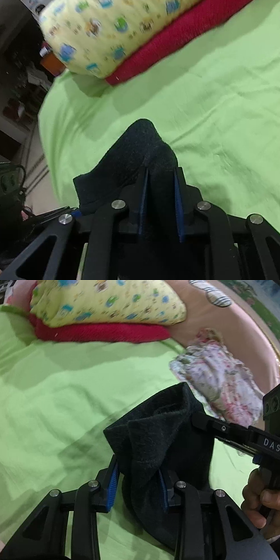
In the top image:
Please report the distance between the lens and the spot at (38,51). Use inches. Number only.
120.6
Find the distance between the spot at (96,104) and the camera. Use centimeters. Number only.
37.2
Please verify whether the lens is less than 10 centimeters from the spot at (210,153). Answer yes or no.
no
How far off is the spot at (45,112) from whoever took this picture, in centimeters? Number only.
42.1
